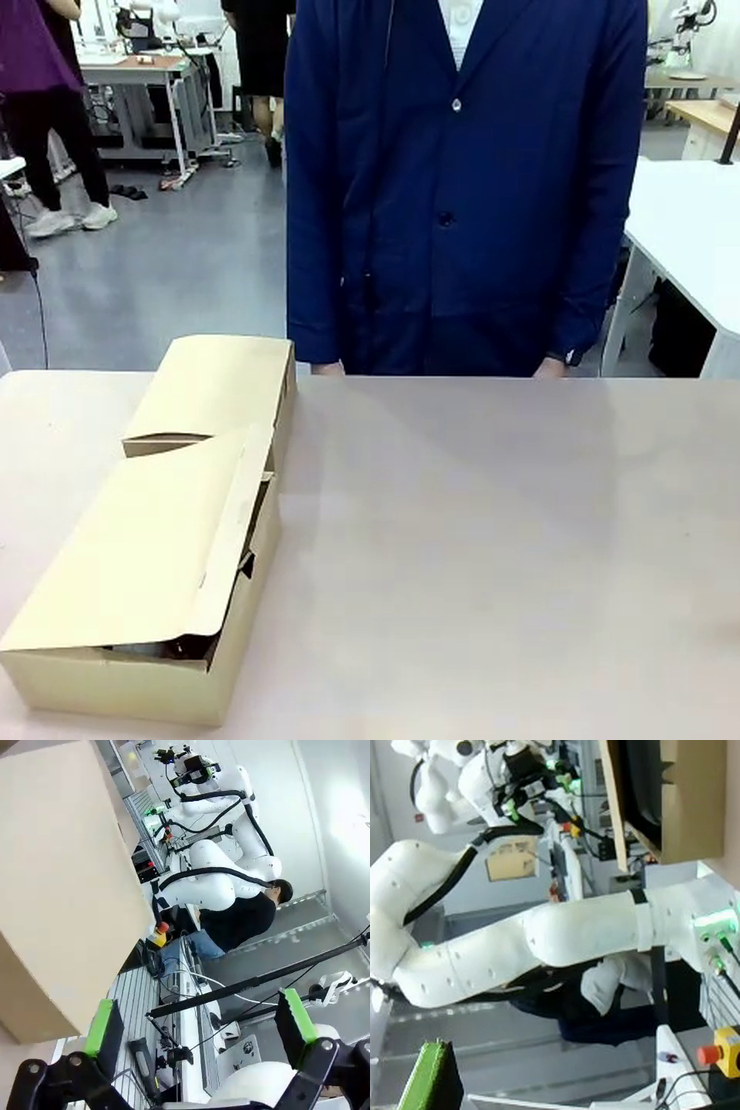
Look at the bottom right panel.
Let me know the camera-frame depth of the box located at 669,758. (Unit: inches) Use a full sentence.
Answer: The box located at 669,758 has a depth from the camera of 22.4 inches.
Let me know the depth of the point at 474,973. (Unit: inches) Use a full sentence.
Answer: The point at 474,973 has a depth from the camera of 35.8 inches.
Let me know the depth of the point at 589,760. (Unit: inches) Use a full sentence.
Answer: The point at 589,760 has a depth from the camera of 90.3 inches.
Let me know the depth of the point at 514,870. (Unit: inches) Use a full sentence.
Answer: The point at 514,870 has a depth from the camera of 140.9 inches.
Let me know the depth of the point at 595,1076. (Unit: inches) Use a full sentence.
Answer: The point at 595,1076 has a depth from the camera of 147.9 inches.
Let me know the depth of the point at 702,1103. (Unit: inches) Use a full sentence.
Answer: The point at 702,1103 has a depth from the camera of 37.7 inches.
